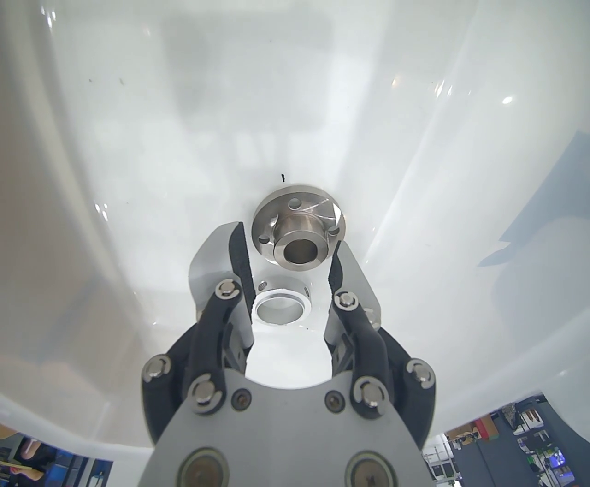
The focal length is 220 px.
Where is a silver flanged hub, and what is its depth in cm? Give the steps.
Position in the image: (298, 230)
Edge pixels: (272, 262), (322, 190)
Span in the image = √((322 − 272)² + (262 − 190)²) = 88 px
True span ≈ 4.9 cm
Depth = focal length × true span / span in the image = 220 × 4.9 / 88 = 12.2 cm
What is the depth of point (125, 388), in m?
0.161
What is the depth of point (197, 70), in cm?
8.9
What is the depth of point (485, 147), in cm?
11.3
